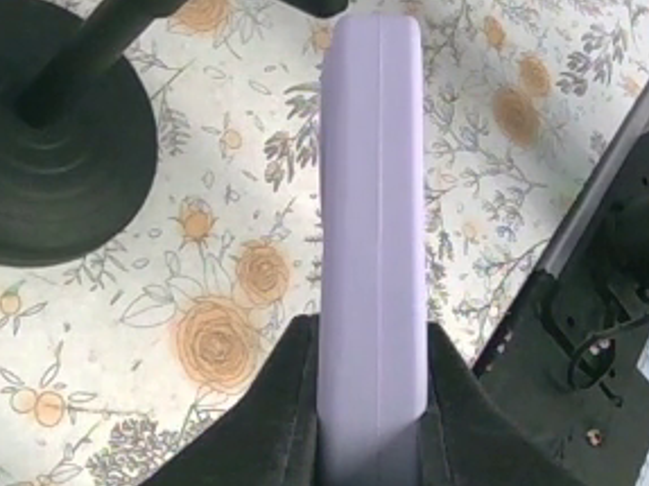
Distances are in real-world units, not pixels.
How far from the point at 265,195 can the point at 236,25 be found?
8.8 centimetres

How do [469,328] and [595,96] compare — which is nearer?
[469,328]

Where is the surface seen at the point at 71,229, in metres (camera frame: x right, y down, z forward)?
(-0.096, -0.005, 0.378)

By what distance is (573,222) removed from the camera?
0.583m

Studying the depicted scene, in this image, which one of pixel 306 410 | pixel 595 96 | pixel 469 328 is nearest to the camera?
pixel 306 410

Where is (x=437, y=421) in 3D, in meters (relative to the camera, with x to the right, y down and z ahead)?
(0.012, 0.018, 0.099)

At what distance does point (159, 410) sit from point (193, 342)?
0.107ft

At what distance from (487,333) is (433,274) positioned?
1.72 inches

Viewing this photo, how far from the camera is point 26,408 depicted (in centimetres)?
36.5

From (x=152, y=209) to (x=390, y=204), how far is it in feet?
1.035

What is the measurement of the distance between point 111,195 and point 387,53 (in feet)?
0.930

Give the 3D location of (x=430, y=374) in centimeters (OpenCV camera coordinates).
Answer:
(1.3, 1.5, 11.4)

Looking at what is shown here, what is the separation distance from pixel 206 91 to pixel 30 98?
0.347 ft

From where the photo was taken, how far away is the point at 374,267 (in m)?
0.110

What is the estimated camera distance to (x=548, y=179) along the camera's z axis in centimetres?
58.4

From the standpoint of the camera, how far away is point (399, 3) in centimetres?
55.2

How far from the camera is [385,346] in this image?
0.106 m

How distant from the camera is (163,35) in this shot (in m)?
0.450

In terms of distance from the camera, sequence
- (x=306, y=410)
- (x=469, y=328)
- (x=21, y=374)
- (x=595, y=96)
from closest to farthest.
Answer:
1. (x=306, y=410)
2. (x=21, y=374)
3. (x=469, y=328)
4. (x=595, y=96)

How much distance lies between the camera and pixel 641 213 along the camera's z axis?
56.6 cm

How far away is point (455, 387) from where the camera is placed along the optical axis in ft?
0.364

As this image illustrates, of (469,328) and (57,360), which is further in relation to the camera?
(469,328)
